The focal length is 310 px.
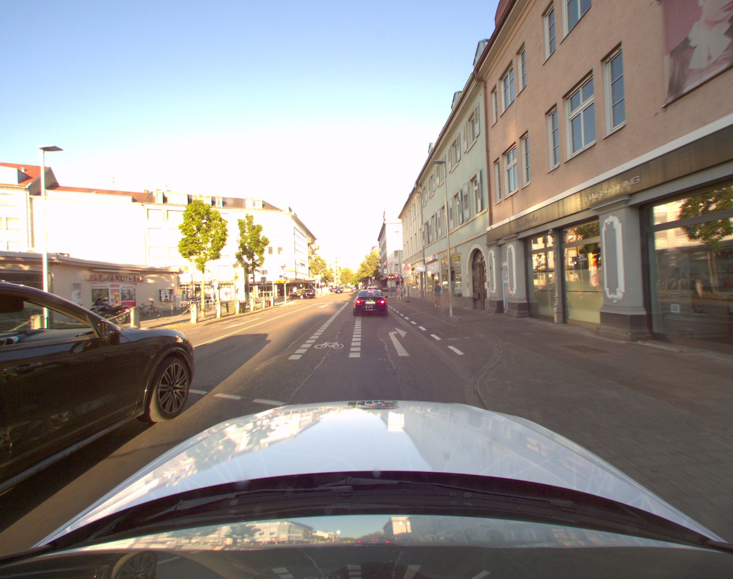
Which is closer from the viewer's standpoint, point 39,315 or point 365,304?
point 39,315

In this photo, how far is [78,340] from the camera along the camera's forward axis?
2631 mm

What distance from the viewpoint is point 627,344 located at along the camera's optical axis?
6363 mm

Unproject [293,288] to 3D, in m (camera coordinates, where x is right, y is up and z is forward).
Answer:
(-15.20, 0.27, 63.87)

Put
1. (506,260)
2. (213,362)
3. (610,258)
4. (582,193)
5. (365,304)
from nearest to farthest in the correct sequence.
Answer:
1. (213,362)
2. (610,258)
3. (582,193)
4. (506,260)
5. (365,304)

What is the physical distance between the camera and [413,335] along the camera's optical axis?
9.97 metres

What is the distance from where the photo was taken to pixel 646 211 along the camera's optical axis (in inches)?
272

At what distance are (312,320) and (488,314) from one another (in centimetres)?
820

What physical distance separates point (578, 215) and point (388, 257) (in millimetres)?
63904

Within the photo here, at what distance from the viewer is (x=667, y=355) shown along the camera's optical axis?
541cm

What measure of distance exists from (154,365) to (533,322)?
34.6 ft

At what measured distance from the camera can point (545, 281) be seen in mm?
57901

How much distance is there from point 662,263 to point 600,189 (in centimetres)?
223

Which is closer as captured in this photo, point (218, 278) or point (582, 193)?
point (582, 193)

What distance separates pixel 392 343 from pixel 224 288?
55.2 m

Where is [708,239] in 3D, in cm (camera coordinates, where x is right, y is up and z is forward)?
(799, 116, 717)

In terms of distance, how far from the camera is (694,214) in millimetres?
6917

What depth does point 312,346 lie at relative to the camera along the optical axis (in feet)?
27.5

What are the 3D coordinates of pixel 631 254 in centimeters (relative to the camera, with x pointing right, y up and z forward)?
(602, 78, 698)

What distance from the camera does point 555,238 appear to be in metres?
9.77

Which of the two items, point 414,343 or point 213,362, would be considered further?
point 414,343

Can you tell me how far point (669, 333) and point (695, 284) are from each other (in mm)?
1644

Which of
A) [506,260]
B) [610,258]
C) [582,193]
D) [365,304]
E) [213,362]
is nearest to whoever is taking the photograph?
[213,362]
